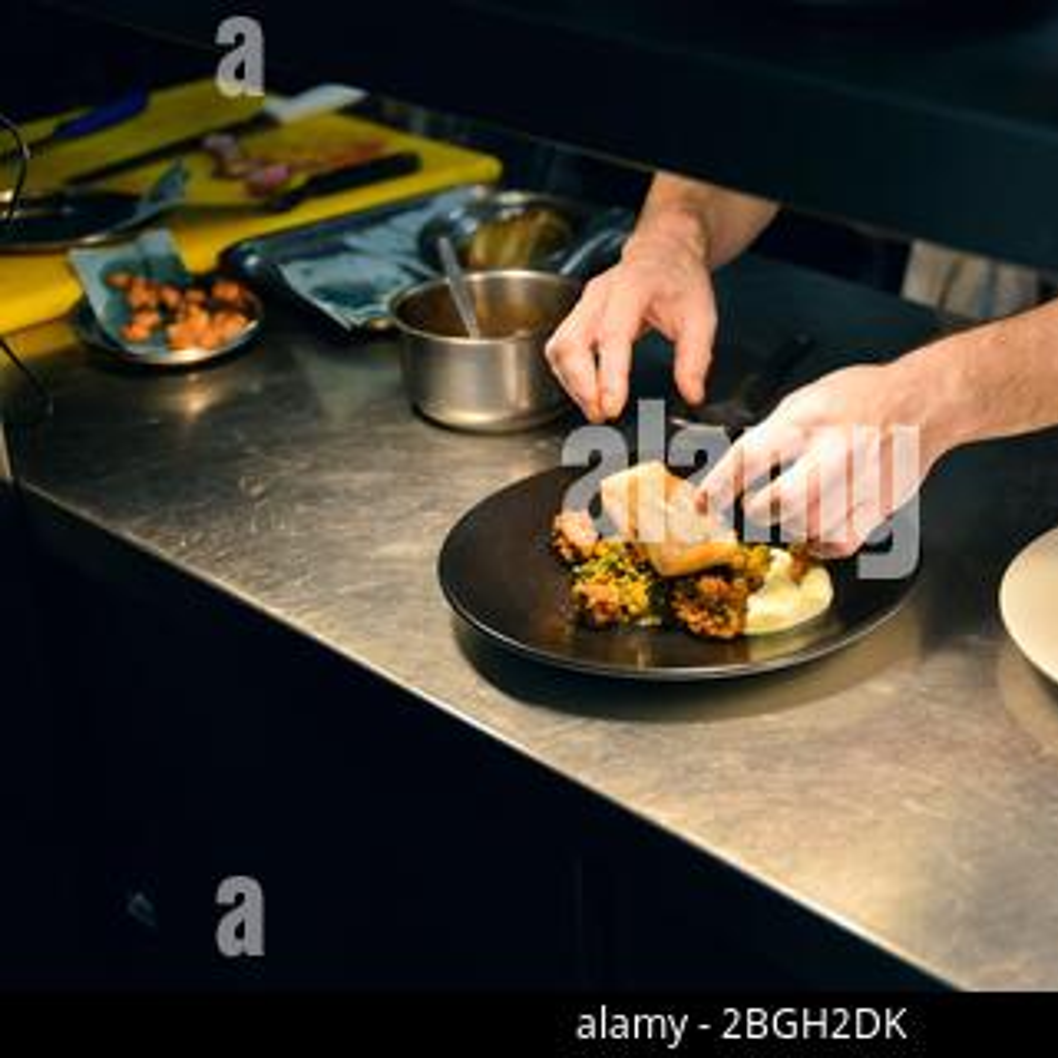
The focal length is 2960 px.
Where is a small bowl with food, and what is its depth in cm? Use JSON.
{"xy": [160, 305], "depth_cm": 220.9}
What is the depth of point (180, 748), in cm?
207.4
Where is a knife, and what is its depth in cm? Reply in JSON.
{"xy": [236, 127], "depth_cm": 258.3}
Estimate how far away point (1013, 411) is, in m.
1.800
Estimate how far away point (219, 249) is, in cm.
231.7
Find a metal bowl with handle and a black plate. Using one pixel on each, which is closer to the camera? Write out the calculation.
Metal bowl with handle: pixel (500, 345), depth ≈ 199.6 cm
Black plate: pixel (547, 629), depth ≈ 174.2 cm
Depths: 174.2 < 199.6
Closer to the camera: black plate
